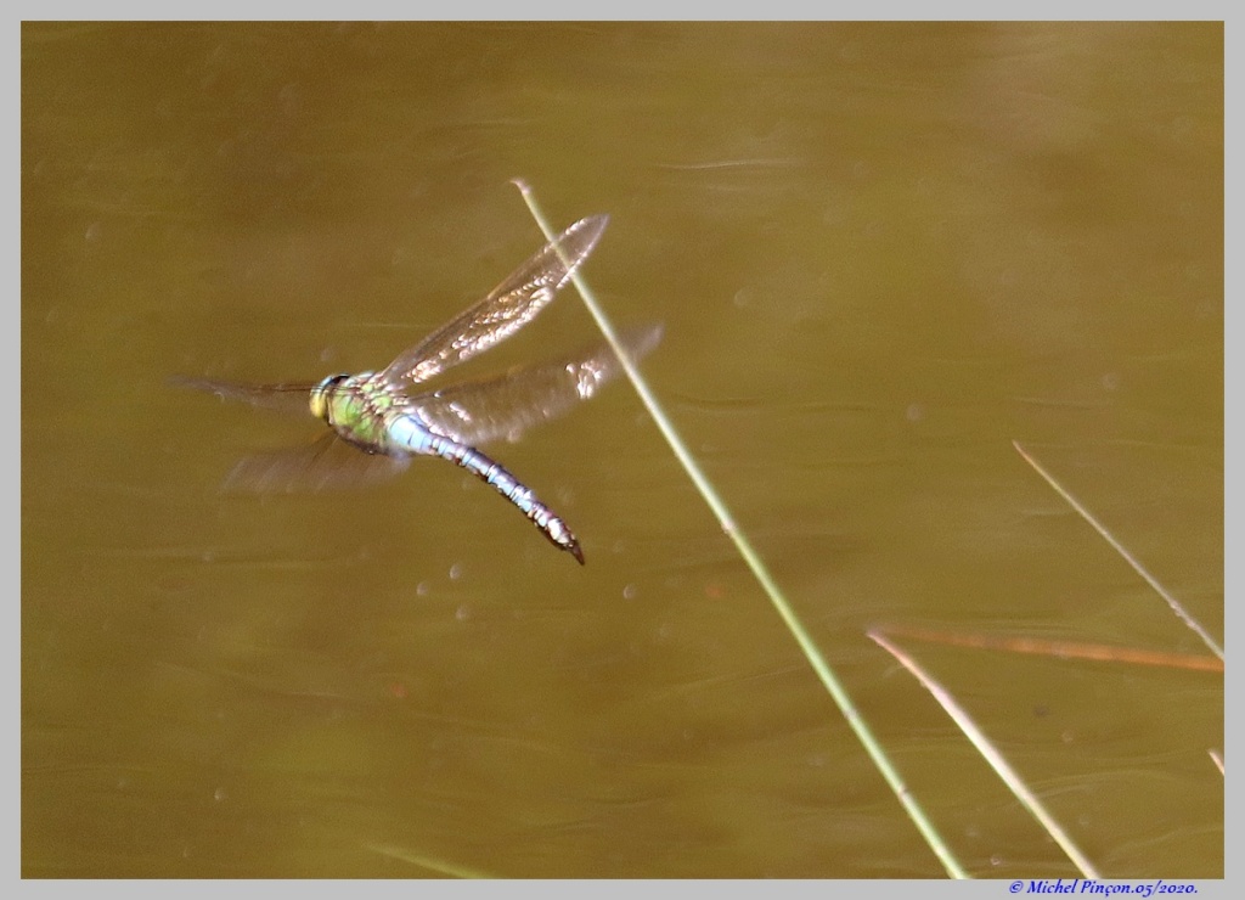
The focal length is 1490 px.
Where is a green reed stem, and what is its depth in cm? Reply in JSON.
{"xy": [754, 563], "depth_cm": 28.9}
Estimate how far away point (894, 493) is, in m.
0.290
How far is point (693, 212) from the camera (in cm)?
29.0
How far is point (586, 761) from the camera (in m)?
0.290
